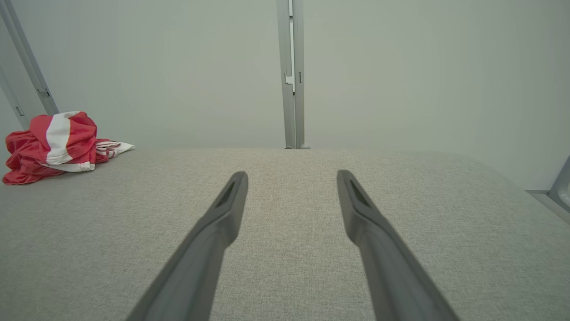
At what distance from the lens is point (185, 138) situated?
89.2cm

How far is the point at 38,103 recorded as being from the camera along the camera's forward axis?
0.884 metres

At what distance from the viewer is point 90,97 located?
86.3 cm

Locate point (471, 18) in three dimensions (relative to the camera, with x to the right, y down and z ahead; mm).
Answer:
(535, -405, 614)

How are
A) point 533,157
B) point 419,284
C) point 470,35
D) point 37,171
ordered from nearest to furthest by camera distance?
1. point 419,284
2. point 37,171
3. point 470,35
4. point 533,157

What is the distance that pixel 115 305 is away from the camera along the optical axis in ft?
0.704

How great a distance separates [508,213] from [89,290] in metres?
0.529

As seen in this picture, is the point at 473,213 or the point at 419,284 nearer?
the point at 419,284

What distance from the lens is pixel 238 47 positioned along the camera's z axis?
2.378 ft

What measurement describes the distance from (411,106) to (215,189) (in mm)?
694

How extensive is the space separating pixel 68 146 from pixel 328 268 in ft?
1.765

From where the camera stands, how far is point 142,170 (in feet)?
1.457

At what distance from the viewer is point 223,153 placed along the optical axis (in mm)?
509

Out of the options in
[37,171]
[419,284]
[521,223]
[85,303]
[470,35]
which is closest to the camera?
[419,284]

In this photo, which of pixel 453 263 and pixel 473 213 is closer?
pixel 453 263

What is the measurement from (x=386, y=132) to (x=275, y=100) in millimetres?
409

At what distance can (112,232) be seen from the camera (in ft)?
0.967

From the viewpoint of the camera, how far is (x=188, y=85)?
2.617 feet

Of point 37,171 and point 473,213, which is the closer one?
point 473,213

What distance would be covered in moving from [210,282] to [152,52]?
92.0 centimetres

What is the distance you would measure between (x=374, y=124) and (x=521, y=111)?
46.2 cm

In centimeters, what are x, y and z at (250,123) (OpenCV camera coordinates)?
(-12.9, -13.6, 83.4)

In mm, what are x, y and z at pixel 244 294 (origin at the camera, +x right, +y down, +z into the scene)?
(-40, 132, 218)
